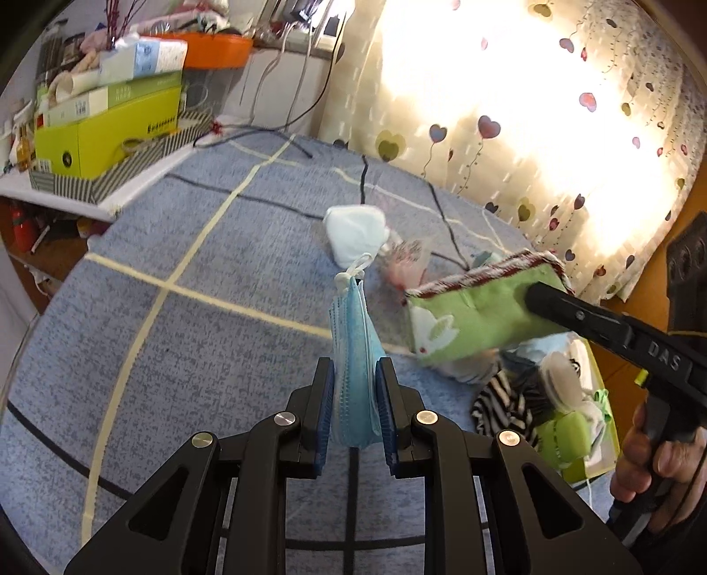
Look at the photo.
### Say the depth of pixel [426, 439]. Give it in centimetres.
approximately 7.2 cm

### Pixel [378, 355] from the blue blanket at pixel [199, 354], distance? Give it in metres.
approximately 0.125 m

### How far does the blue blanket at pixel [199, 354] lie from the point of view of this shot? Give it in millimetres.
approximately 164 mm

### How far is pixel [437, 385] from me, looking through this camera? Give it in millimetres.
approximately 219 mm

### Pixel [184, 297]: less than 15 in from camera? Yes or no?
yes

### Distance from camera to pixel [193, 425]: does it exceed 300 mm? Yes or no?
no

